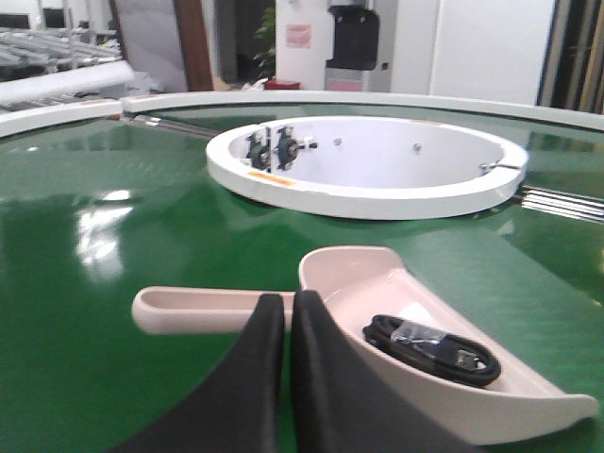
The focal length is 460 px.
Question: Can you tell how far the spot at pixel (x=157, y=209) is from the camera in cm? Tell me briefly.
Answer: The spot at pixel (x=157, y=209) is at a depth of 65.0 cm.

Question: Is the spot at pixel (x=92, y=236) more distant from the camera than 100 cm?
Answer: No.

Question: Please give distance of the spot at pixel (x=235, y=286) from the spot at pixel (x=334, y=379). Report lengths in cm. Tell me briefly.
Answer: distance from the spot at pixel (x=235, y=286) to the spot at pixel (x=334, y=379) is roughly 39.4 cm

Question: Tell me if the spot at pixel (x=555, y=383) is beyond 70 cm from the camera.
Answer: No.

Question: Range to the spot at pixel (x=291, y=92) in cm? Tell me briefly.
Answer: The distance between the lens and the spot at pixel (x=291, y=92) is 163.5 cm.

